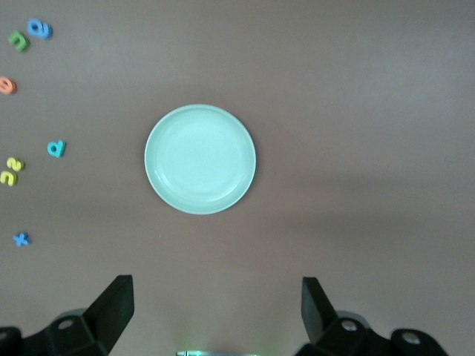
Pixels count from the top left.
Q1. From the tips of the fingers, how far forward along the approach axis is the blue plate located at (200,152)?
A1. 14.9 inches or so.

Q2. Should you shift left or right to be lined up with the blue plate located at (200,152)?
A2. Left, judging by the image.

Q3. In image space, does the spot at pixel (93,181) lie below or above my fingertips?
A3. In the camera image, the spot at pixel (93,181) is above the fingertips.

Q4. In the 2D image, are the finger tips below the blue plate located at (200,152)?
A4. Yes.

